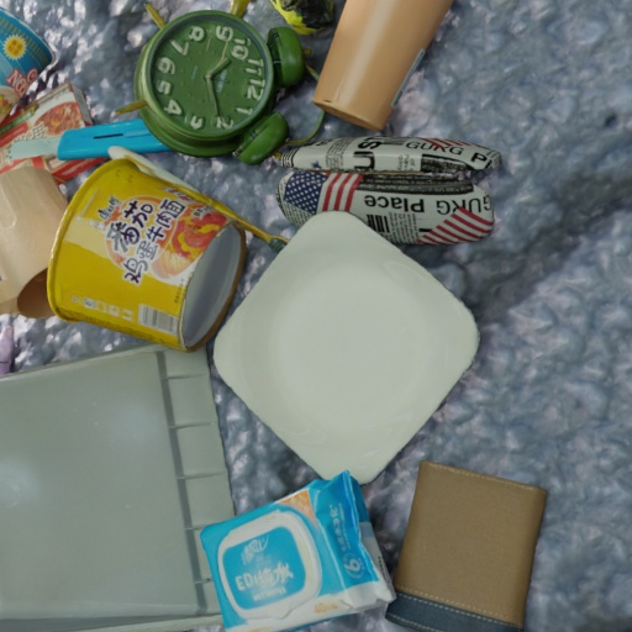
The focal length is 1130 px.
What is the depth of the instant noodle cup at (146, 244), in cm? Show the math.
Opposite edges: (57, 230), (239, 277)
Real size ≈ 14.5 cm
Apparent size = √((239 - 57)² + (277 - 230)²) = 188 px
Depth = focal length × real size / apparent size = 1130 × 14.5 / 188 = 87.2 cm
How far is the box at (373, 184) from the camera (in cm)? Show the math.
Opposite edges: (276, 192), (491, 199)
Real size ≈ 15.9 cm
Apparent size = √((491 - 276)² + (199 - 192)²) = 215 px
Depth = focal length × real size / apparent size = 1130 × 15.9 / 215 = 83.6 cm
